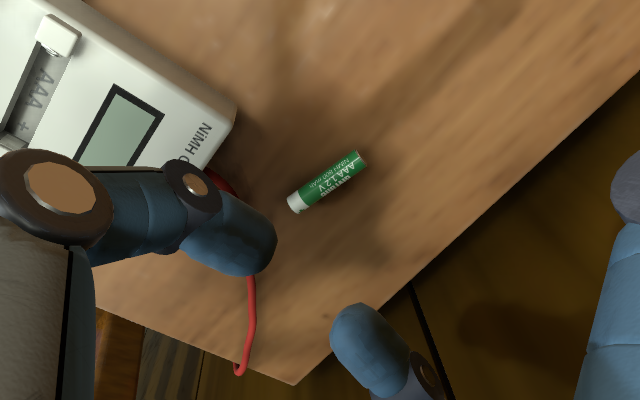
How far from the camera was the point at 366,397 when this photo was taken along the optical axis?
0.871 feet

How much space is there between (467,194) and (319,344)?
0.137 m

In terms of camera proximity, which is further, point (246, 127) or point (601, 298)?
point (246, 127)

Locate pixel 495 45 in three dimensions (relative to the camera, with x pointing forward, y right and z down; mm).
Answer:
(193, 78, -69)

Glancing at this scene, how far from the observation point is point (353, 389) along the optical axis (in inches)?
10.98

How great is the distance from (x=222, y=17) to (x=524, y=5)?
0.127 m

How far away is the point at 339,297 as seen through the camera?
26.6cm

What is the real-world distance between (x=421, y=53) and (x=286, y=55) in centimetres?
6.0

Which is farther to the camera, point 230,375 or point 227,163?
point 230,375

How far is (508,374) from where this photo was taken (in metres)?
0.198

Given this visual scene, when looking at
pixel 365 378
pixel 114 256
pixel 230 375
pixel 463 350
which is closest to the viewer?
pixel 114 256

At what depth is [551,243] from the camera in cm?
21.4

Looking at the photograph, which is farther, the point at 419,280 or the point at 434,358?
the point at 419,280

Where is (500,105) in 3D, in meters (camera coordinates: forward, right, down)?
(0.208, 0.086, -0.045)

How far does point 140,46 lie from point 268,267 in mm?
132

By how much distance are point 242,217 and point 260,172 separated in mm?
113

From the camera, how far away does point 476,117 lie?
0.210 meters

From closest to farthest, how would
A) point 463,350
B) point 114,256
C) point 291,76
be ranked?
point 114,256 → point 291,76 → point 463,350

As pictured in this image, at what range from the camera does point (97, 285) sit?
24.5 centimetres

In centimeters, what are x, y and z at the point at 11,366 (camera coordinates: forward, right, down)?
(4.6, -3.2, 1.7)

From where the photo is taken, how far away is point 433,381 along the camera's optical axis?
0.419 feet

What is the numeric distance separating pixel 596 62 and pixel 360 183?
123 millimetres

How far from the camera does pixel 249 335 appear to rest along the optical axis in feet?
0.866
